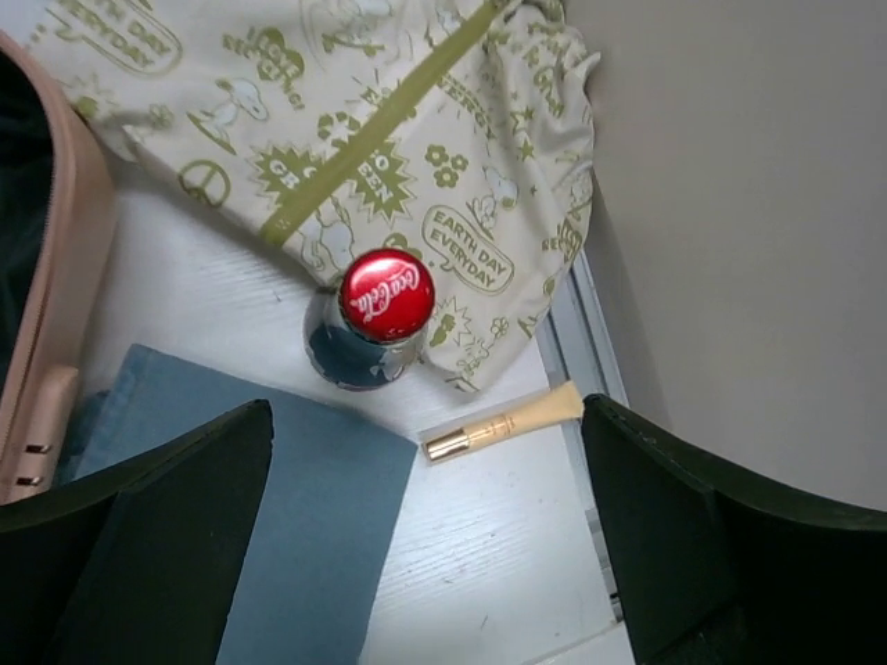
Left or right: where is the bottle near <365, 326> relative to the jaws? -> Left
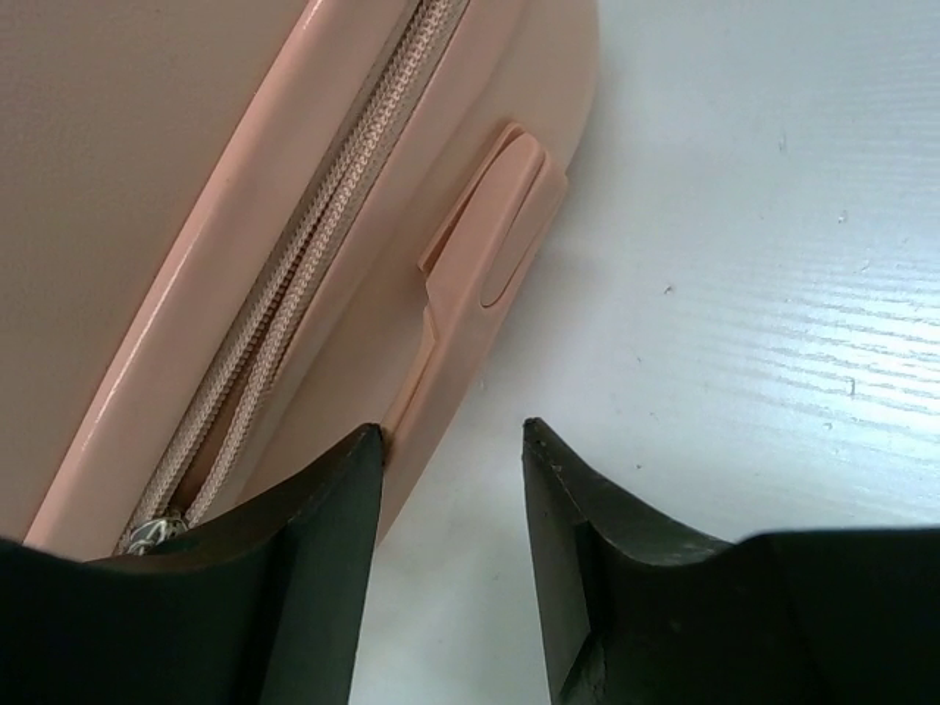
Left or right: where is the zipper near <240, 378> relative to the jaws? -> Left
